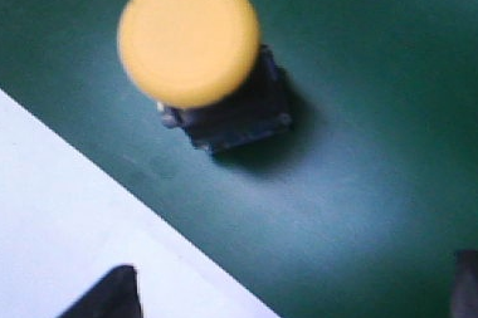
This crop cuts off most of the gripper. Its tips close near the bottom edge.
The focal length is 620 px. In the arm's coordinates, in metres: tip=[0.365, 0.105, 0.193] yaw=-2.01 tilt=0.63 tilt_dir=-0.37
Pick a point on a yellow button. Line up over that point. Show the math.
Yellow button: at (189, 32)
Where the gripper would land: (318, 307)
Gap right in the image ≈ -0.030 m
Gap up in the image ≈ 0.068 m
Image right, in the arm's axes = (cos(yaw), sin(yaw)) = (cos(-2.01), sin(-2.01)) = (-0.425, -0.905)
Image up, in the arm's axes = (-sin(yaw), cos(yaw)) = (0.905, -0.425)
Move = gap right × image right + gap up × image up = -0.030 × (-0.425, -0.905) + 0.068 × (0.905, -0.425) = (0.074, -0.002) m
New position = tip + move = (0.365, 0.105) + (0.074, -0.002) = (0.439, 0.103) m
Length of the move = √(0.074² + (-0.002)²) = 0.074 m
Already lined up (within 0.02 m)? 0.074 ≥ 0.02, so no
